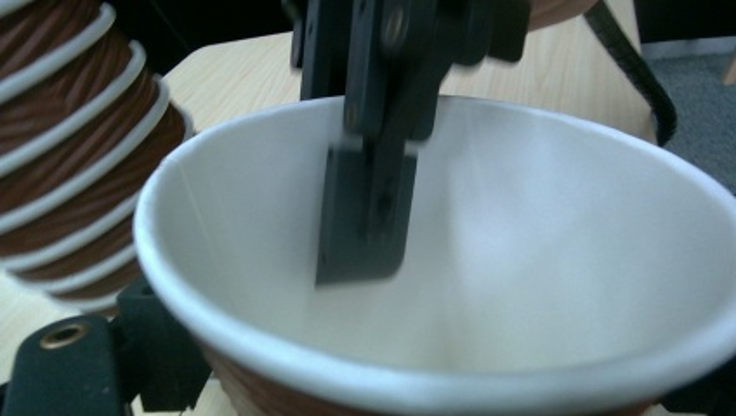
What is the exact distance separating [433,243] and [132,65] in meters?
0.11

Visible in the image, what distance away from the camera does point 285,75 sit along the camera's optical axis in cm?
45.2

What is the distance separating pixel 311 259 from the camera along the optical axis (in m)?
0.10

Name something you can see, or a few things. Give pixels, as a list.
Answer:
- cup [538,252]

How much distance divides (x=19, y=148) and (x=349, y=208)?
92mm

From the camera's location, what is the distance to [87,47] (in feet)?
0.36

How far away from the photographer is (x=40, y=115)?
0.10 m

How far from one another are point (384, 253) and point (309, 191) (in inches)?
0.98

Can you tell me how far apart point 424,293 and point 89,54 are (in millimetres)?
122

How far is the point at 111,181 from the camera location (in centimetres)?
11.9

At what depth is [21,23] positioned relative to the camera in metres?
0.10

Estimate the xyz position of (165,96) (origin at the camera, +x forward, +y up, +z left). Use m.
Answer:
(0.139, 0.042, 0.075)

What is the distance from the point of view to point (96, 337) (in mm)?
60

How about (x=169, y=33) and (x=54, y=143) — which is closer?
(x=54, y=143)

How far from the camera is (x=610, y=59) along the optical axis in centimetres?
30.5

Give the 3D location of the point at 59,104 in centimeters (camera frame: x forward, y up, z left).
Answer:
(10.4, 2.9, 8.6)

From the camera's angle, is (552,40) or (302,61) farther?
(552,40)

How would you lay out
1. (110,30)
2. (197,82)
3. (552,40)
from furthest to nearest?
1. (197,82)
2. (552,40)
3. (110,30)
